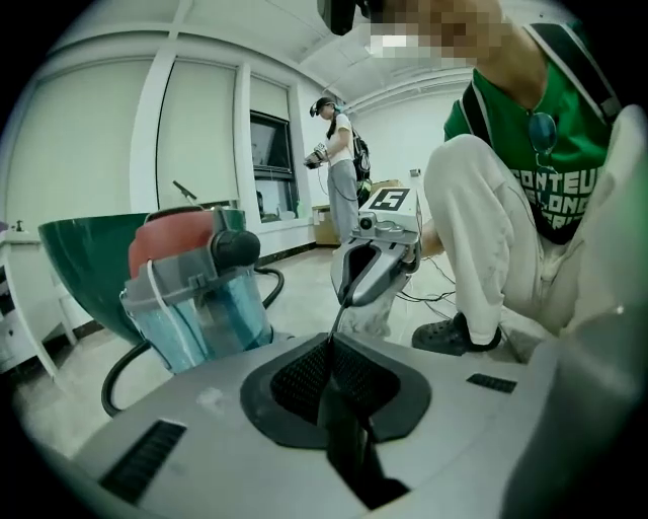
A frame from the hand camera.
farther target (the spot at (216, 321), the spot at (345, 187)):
spot at (345, 187)
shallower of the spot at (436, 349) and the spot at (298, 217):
spot at (436, 349)
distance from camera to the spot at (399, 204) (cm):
19.5
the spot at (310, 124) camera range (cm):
180.4
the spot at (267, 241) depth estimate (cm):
157.1
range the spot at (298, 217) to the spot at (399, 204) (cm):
189.2
